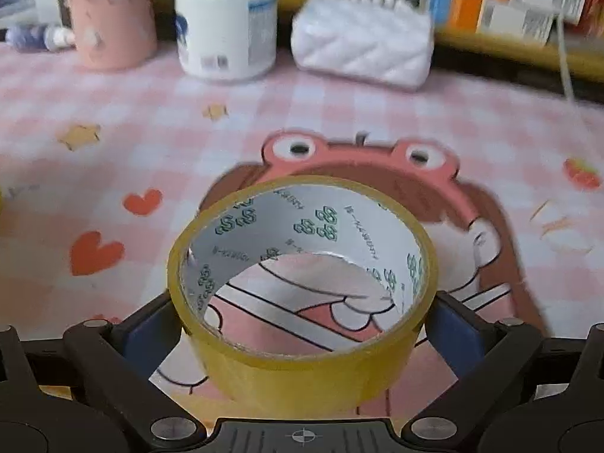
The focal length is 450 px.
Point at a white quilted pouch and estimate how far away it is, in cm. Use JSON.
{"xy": [364, 46], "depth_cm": 36.3}
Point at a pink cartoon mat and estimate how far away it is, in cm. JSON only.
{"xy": [364, 115], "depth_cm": 35.7}
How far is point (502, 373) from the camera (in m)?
0.074
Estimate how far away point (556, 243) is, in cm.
25.9
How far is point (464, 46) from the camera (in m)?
0.438
